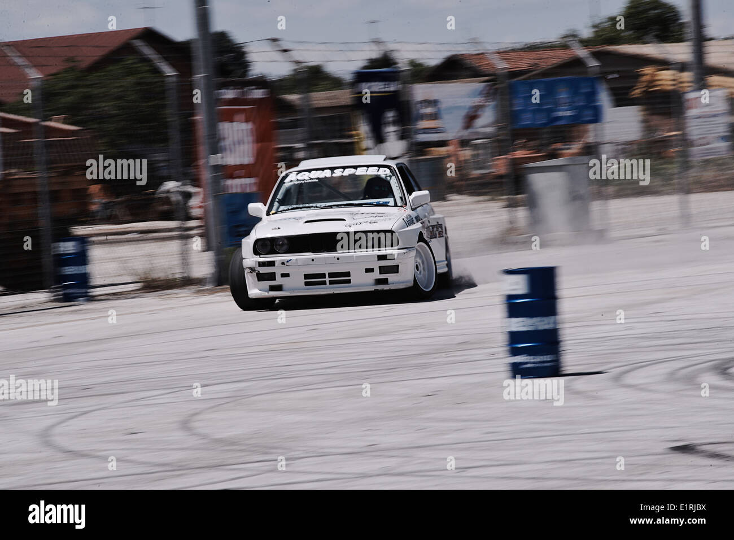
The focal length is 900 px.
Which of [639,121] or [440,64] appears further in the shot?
[639,121]

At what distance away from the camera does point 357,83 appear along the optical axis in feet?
47.3

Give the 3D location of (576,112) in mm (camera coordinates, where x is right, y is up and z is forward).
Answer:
(3378, 2548, 14508)

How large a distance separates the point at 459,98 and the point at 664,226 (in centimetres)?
430

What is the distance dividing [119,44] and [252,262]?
6.57 meters

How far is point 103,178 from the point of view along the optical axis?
47.6 ft

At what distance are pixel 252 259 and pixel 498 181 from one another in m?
9.75

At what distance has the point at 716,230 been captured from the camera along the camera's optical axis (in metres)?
14.1

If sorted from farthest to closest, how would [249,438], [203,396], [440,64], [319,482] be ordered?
[440,64] → [203,396] → [249,438] → [319,482]

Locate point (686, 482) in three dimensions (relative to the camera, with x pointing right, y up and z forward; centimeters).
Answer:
(131, -87, 369)

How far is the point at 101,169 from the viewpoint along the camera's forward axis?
13.3 metres

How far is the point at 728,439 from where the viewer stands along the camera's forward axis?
4266 millimetres

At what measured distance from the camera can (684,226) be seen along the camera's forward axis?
15.0m

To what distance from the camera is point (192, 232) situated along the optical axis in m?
23.1

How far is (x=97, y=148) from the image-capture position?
15.5m

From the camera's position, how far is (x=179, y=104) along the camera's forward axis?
12.5m

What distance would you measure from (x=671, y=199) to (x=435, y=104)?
306 inches

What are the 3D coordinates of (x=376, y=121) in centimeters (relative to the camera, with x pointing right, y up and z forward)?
(15, 244, 1475)

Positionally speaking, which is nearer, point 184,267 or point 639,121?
point 184,267

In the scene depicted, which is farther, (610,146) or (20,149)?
(610,146)

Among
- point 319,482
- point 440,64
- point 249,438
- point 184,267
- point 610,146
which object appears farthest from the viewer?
point 610,146

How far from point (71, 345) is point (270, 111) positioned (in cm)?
631

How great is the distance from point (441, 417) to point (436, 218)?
5.30 metres
